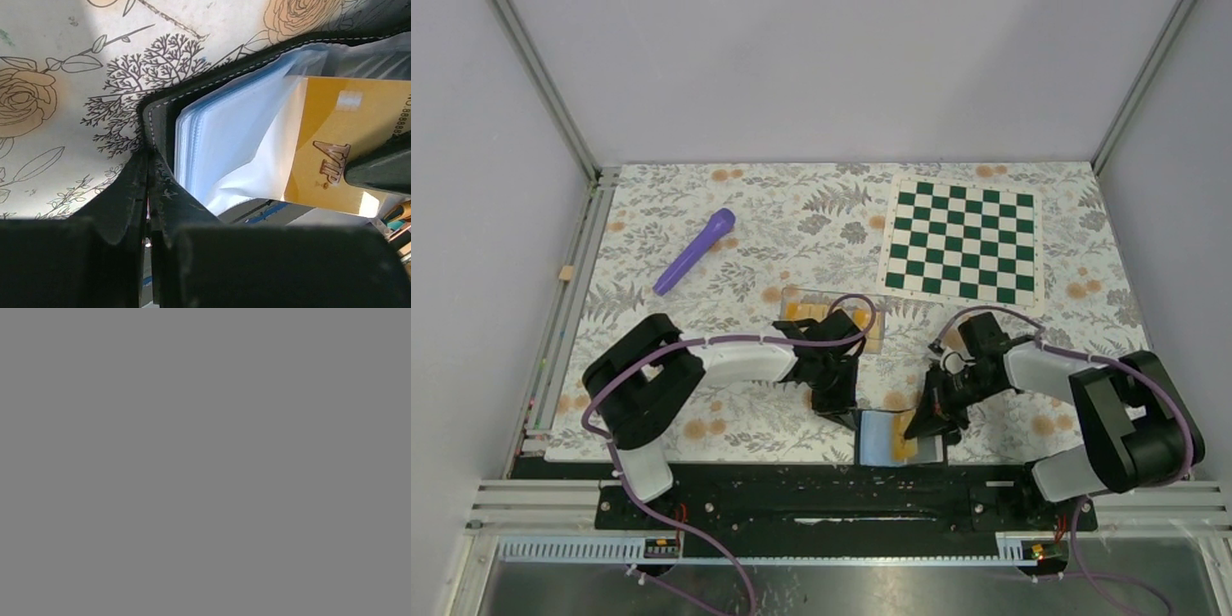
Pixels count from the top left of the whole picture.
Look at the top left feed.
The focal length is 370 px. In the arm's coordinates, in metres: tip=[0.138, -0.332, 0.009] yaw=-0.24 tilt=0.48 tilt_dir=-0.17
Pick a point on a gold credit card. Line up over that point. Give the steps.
Gold credit card: pixel (351, 134)
Spot straight below the gripper: (145, 156)
Error right in the picture ≈ 0.085 m
Error up in the picture ≈ -0.002 m
Picture right, in the arm's axes = (cos(yaw), sin(yaw)) = (cos(-0.24), sin(-0.24)) = (0.971, -0.238)
Picture up, in the arm's axes = (-sin(yaw), cos(yaw)) = (0.238, 0.971)
Move = error right × picture right + error up × picture up = 0.085 × (0.971, -0.238) + (-0.002) × (0.238, 0.971) = (0.082, -0.022) m
Goal = tip + move = (0.138, -0.332) + (0.082, -0.022) = (0.220, -0.354) m
Length of the move = √(0.082² + (-0.022)²) = 0.085 m
Lined up before the move (within 0.02 m)? 0.085 ≥ 0.02, so no
